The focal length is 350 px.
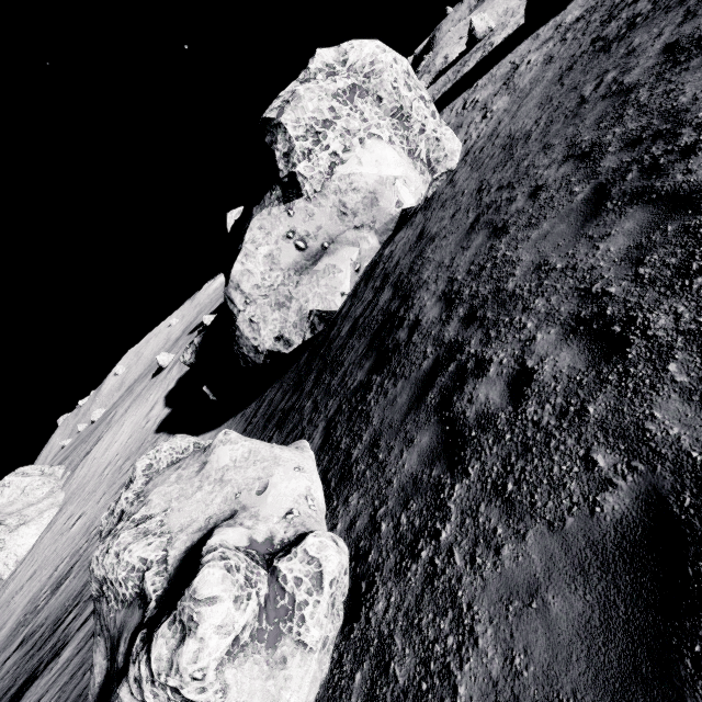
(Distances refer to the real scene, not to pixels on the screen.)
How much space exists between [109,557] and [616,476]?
20.9ft

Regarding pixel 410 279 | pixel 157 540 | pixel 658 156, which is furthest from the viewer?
pixel 410 279

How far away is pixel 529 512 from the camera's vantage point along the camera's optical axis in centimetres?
321

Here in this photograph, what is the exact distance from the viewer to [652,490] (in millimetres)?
2598

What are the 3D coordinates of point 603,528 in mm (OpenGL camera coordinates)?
(1927, -1350, -2676)

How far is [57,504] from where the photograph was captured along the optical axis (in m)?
37.4

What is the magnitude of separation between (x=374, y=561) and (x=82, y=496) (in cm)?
4139

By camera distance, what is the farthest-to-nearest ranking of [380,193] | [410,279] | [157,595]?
[380,193] > [410,279] > [157,595]

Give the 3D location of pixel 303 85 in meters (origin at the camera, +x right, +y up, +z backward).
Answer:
(-1.82, 10.12, -13.36)

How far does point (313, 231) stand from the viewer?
14414 mm

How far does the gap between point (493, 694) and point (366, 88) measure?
16.9 m

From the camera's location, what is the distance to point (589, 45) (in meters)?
12.9

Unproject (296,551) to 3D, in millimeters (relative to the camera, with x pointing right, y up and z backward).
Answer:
(-598, -2203, -3863)

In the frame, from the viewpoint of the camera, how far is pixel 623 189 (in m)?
5.50

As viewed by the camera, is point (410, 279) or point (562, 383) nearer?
point (562, 383)

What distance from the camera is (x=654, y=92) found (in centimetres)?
687

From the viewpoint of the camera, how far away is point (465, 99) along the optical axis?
24.7m

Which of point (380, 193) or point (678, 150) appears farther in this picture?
point (380, 193)

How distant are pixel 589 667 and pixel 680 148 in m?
6.56

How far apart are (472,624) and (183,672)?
2.47m

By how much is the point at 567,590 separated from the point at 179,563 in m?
4.44

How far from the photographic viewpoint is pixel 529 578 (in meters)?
2.84

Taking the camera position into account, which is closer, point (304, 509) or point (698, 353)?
point (698, 353)
